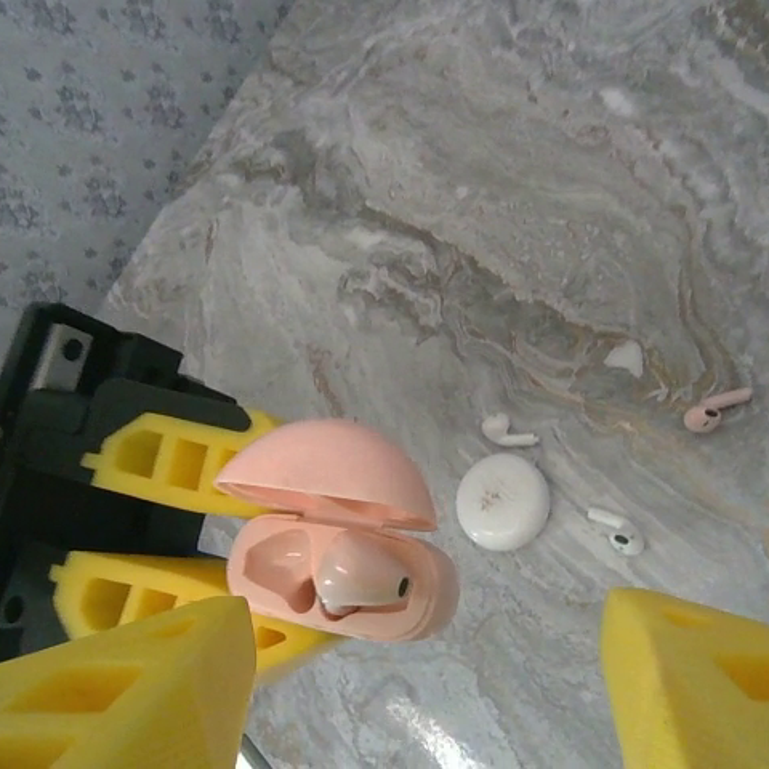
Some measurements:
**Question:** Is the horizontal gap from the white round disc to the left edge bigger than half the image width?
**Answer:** yes

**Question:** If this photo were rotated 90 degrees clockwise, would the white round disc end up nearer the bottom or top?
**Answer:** bottom

